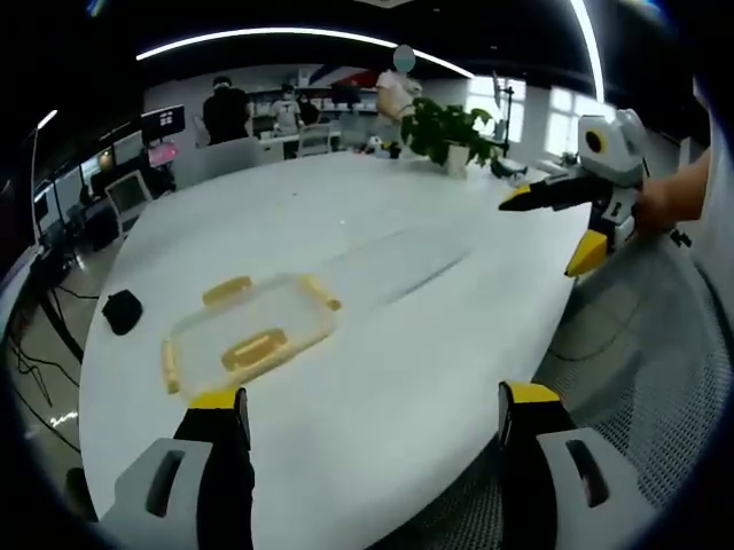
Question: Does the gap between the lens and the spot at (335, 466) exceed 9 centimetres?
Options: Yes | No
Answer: Yes

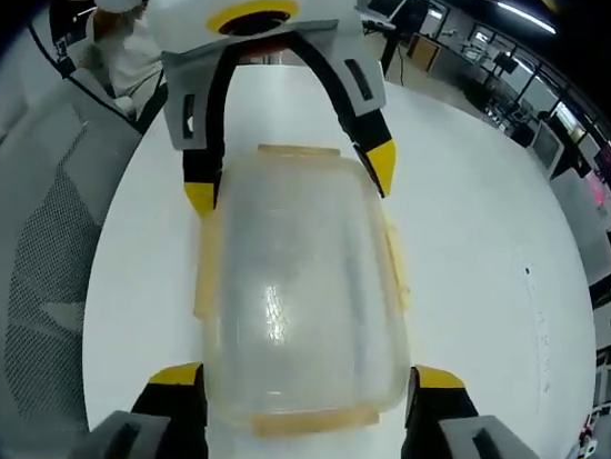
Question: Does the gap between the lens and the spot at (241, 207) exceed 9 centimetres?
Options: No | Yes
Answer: Yes

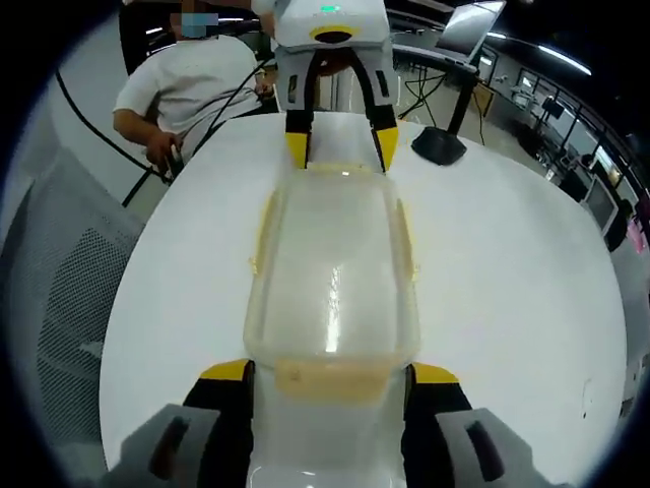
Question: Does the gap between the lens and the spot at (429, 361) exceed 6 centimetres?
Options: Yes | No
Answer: Yes

